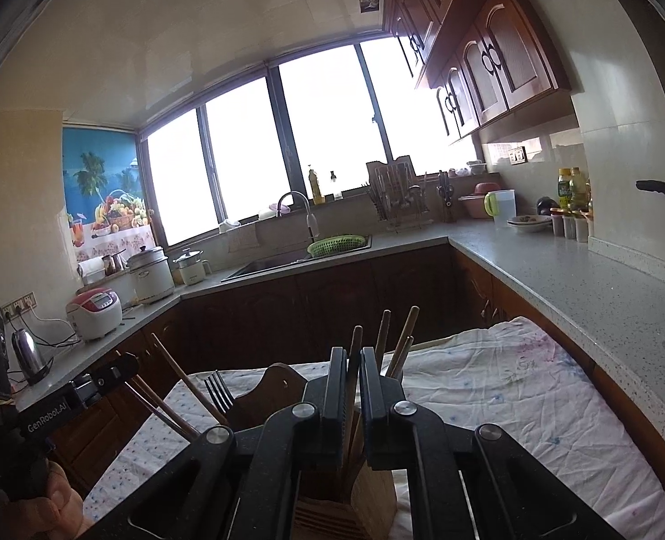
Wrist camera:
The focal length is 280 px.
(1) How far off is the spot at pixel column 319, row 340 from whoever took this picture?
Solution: The range from the camera to the spot at pixel column 319, row 340 is 52.3 inches.
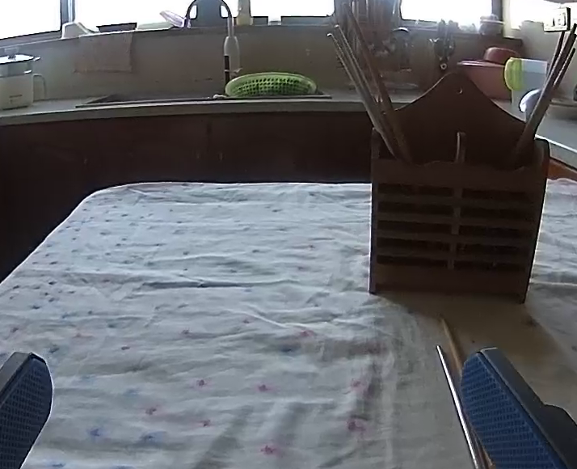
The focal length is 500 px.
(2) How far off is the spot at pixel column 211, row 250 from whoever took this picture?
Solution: The range from the camera to the spot at pixel column 211, row 250 is 19.8 inches.
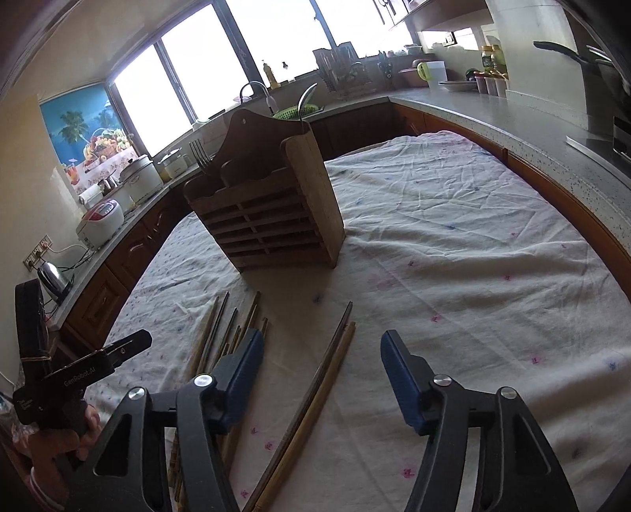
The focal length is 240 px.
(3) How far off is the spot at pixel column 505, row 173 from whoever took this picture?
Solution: The range from the camera to the spot at pixel column 505, row 173 is 10.6 inches.
